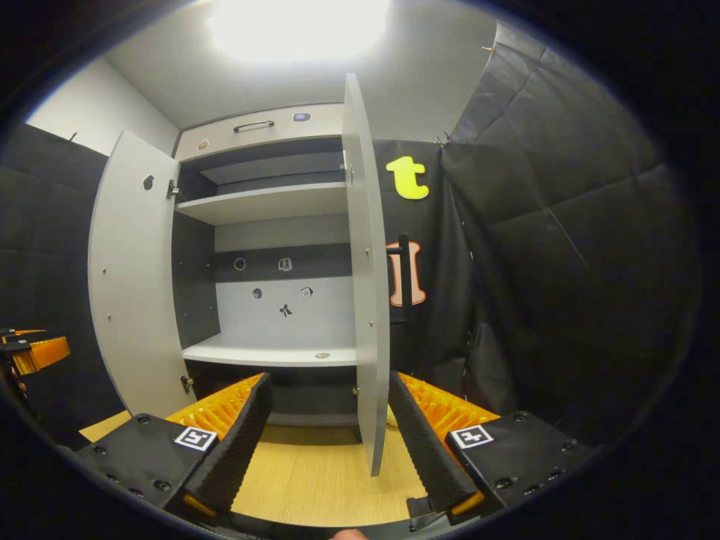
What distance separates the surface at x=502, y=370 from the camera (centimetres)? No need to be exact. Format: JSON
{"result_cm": 83}
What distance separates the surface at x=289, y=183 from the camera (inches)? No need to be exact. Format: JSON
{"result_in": 29}
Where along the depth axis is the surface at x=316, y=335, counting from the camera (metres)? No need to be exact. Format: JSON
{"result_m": 0.79}
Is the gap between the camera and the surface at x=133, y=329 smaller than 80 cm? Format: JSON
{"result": true}
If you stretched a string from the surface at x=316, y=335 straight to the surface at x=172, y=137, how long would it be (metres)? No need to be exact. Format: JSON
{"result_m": 0.90}
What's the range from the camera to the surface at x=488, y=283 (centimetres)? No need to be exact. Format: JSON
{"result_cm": 91}
